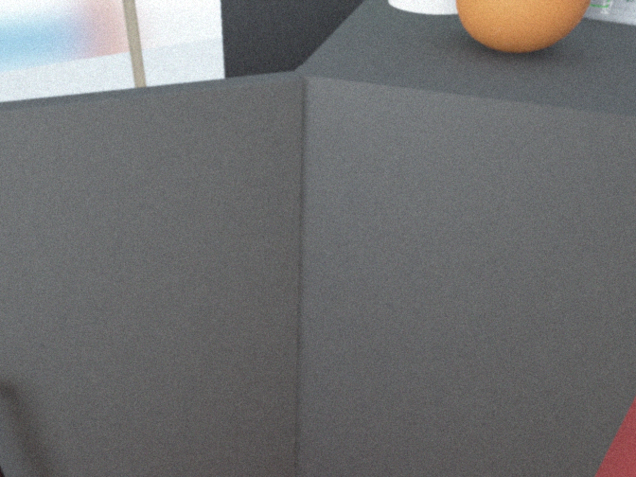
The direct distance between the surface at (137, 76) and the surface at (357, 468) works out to 97.9 inches.
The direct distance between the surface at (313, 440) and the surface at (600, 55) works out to 13.9 inches.
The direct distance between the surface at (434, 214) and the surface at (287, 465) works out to 11.1 inches.
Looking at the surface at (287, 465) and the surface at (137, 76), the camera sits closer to the surface at (287, 465).
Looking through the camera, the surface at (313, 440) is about 19.3 inches away.
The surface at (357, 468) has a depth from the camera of 19.5 inches.
